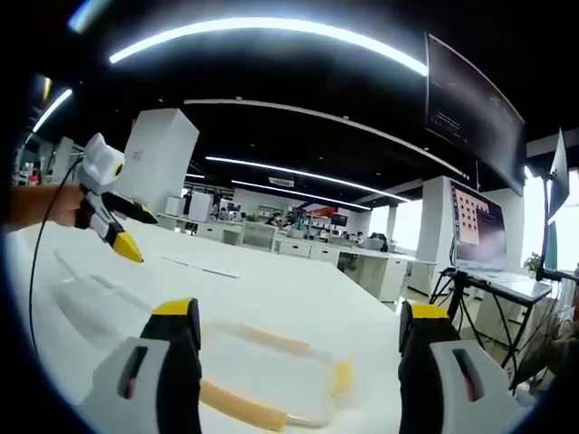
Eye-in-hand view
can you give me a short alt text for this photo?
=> fisheye view of yellow-tipped grippers over a white table in a bright open-plan room with a black ceiling.
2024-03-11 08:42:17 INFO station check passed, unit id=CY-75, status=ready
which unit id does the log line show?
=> the unit id in the log is CY-75.
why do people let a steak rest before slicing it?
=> resting helps the meat hold on to its juices when you cut it.
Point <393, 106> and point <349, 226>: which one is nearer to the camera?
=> point <393, 106>
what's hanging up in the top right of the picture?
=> a big dark screen
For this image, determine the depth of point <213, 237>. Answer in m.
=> 2.42m
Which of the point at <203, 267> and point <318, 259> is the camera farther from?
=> point <318, 259>
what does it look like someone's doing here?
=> someone seems to be using hand-held grippers to handle things on a white table.
